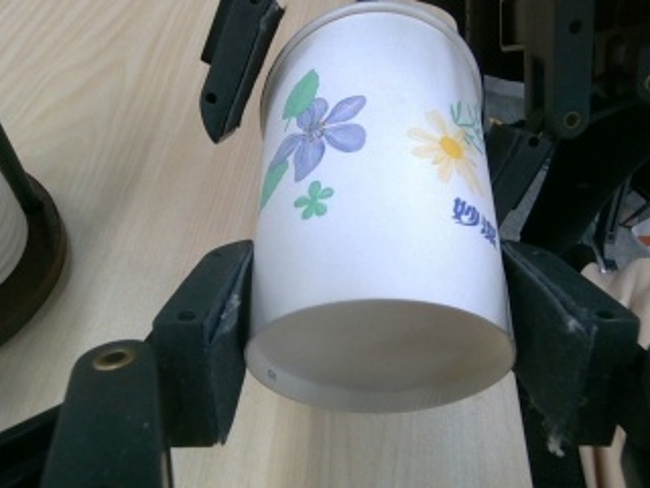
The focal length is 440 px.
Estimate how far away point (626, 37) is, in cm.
11.3
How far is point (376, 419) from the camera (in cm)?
18.2
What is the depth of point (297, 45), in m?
0.10
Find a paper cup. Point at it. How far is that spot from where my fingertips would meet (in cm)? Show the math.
Where the fingertips would meet: pixel (371, 273), depth ≈ 11.4 cm
Paper cup: pixel (382, 338), depth ≈ 7.4 cm
Ahead = object depth − fingertip depth = 7.4 − 11.4 = -4.0 cm
Right of the fingertips ≈ -0.1 cm
Down from the fingertips ≈ 0.8 cm
Straight-line distance = √(ahead² + right² + down²) = √((-4.0)² + (-0.1)² + 0.8²) = 4.1 cm
